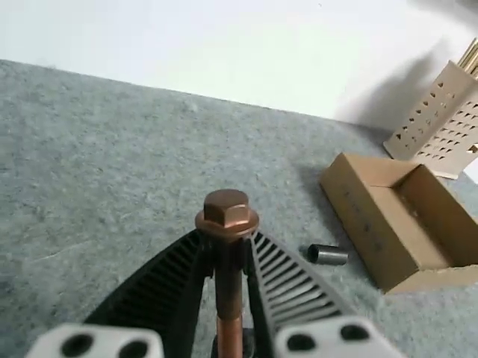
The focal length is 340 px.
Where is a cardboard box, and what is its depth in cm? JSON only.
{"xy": [414, 236], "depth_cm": 41.4}
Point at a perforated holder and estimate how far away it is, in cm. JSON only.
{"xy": [437, 137], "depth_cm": 52.0}
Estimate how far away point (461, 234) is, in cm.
40.6
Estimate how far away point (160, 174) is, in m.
0.325
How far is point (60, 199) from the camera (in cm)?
26.5
